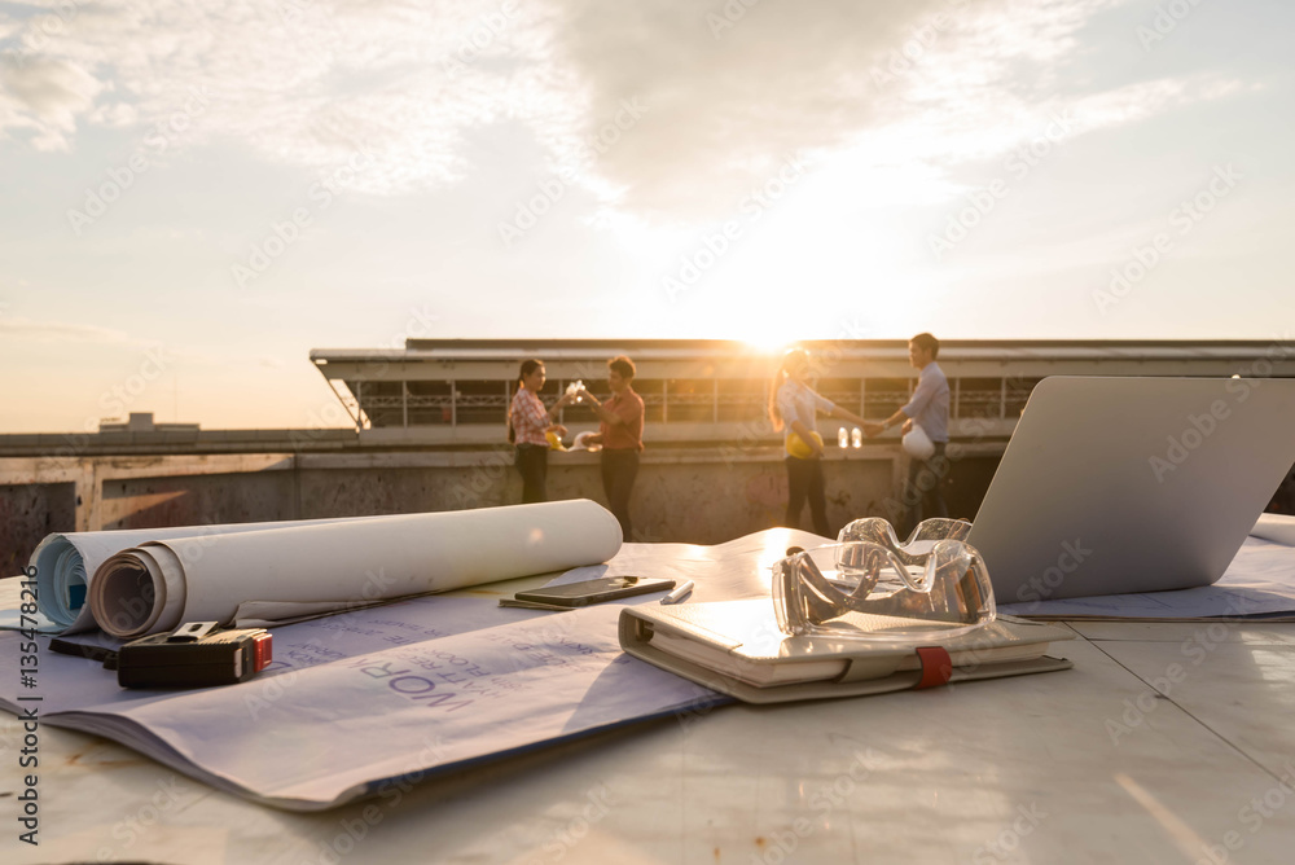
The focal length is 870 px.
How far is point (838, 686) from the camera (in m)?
0.54
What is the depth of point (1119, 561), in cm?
77.4
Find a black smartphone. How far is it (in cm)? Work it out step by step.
Pixel: (596, 591)
Edge pixels: (517, 598), (674, 583)
Size in the image = √((674 - 517)² + (598 - 583)²) = 158 px
Actual size ≈ 13.6 cm
Distance from the camera = focal length · actual size / size in the image = 870 · 13.6 / 158 = 74.9 cm
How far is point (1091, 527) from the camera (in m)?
0.74
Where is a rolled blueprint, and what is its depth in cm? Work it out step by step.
Pixel: (342, 565)
Edge pixels: (90, 596), (618, 530)
Size in the image = √((618 - 90)² + (596 - 530)²) = 532 px
Actual size ≈ 44.6 cm
Distance from the camera = focal length · actual size / size in the image = 870 · 44.6 / 532 = 72.9 cm
